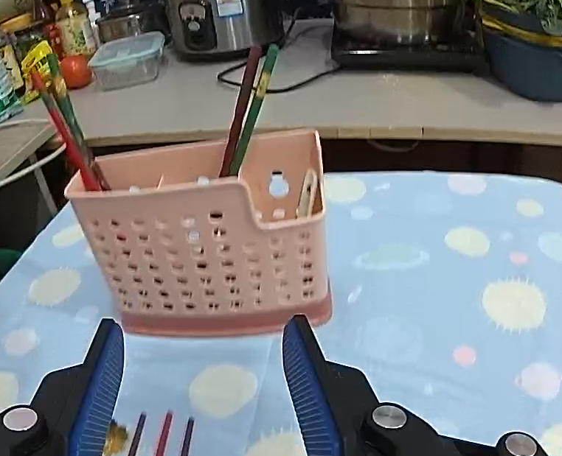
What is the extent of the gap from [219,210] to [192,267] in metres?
0.057

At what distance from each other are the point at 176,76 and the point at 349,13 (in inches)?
14.00

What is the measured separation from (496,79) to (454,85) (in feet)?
0.320

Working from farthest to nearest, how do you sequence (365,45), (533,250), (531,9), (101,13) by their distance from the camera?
(101,13) → (365,45) → (531,9) → (533,250)

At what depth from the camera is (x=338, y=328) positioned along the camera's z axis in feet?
1.214

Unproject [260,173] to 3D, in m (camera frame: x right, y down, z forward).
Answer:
(-0.016, -0.043, 0.360)

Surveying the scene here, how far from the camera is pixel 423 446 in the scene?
2.85 inches

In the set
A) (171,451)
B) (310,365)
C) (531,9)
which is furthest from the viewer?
(531,9)

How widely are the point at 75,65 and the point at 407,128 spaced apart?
0.696 meters

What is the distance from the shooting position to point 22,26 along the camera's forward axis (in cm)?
95.0

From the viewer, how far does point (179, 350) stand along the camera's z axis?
366mm

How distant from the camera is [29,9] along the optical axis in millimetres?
1039

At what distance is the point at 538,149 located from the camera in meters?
0.619

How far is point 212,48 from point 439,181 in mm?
545

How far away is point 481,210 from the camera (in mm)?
480

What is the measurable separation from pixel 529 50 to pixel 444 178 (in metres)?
0.274

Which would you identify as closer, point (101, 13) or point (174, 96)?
point (174, 96)

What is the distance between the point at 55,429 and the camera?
7.1cm

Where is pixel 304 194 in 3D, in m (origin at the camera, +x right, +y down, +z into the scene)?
(0.019, -0.027, 0.364)

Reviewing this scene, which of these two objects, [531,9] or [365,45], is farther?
[365,45]

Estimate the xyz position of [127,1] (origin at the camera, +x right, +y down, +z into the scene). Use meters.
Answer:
(-0.371, -0.578, 1.010)

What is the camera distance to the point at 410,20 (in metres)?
0.701

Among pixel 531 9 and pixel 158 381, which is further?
pixel 531 9
